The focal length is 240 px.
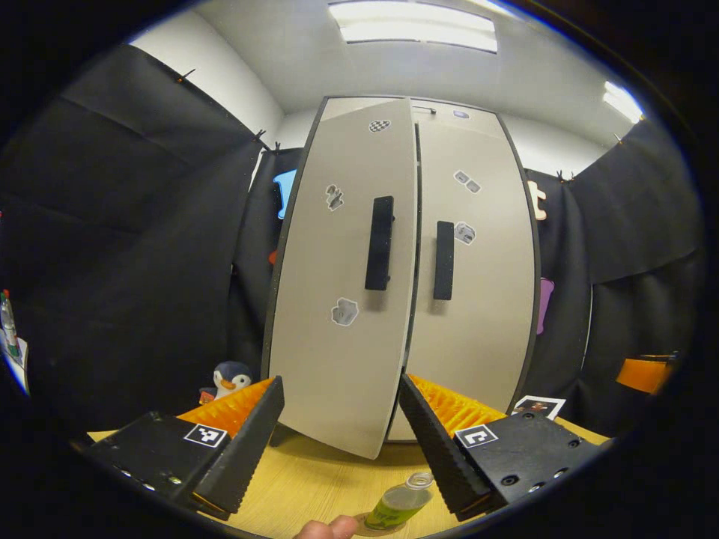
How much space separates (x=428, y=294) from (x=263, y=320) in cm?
87.2

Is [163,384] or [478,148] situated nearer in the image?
[478,148]

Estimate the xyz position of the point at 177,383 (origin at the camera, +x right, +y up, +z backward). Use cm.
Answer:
(-70.5, -50.3, -63.4)

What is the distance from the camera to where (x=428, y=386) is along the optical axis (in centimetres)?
12.8

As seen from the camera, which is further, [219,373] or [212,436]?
[219,373]

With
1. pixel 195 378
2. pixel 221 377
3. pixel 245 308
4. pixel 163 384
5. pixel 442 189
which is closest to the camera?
pixel 442 189

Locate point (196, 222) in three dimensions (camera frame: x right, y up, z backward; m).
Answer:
(-0.652, 0.219, -0.799)

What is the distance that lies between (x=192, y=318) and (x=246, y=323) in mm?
285

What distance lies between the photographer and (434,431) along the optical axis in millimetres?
80

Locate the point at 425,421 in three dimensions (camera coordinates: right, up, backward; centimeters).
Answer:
(3.4, -8.5, -9.4)

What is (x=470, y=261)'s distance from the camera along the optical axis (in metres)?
0.387

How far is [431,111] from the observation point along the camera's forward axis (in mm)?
487

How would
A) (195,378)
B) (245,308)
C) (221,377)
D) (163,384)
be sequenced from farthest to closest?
(245,308) → (195,378) → (163,384) → (221,377)

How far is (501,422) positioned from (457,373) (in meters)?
0.331

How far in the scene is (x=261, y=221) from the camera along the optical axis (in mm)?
1117

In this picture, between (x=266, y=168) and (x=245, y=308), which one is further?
(x=266, y=168)

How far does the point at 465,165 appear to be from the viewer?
43.2cm

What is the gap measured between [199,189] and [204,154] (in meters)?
0.179

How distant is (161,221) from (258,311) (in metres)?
0.625

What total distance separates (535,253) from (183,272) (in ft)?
3.542

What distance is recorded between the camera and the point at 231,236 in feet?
3.387

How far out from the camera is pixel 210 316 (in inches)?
34.94

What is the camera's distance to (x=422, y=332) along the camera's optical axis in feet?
1.216
